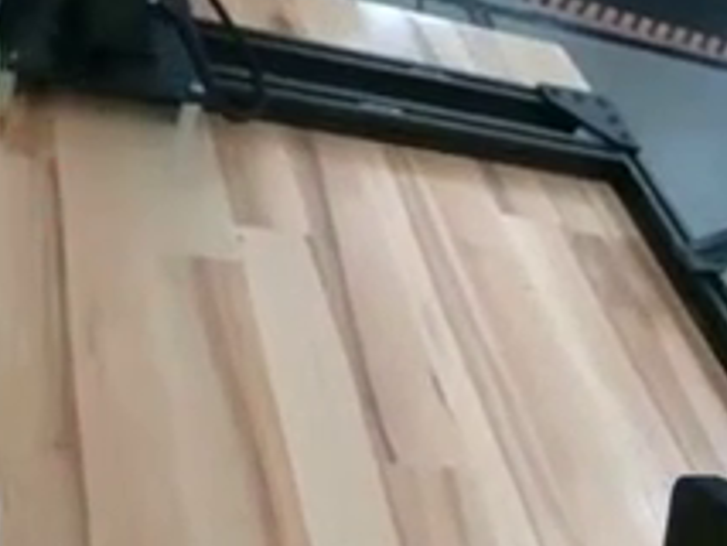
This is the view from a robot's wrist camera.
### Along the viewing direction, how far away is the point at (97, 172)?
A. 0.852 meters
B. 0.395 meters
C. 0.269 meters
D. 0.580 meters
D.

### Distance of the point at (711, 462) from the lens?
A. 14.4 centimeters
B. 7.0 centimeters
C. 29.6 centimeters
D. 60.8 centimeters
D.

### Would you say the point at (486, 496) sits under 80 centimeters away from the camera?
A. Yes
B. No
A.

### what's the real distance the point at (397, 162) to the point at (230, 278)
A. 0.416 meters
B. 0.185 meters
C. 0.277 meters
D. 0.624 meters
B.

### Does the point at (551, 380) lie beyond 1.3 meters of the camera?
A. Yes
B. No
B.

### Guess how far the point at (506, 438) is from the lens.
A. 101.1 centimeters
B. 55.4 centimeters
B.

